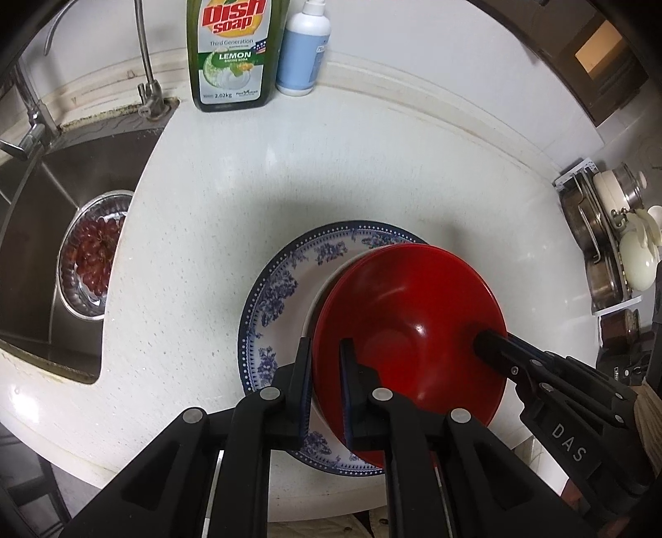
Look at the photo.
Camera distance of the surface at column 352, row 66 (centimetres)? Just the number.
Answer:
29.2
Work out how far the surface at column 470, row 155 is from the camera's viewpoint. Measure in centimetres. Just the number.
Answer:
36.1
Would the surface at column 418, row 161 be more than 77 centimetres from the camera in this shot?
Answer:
nope
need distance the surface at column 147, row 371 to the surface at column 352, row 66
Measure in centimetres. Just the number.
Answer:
47.0
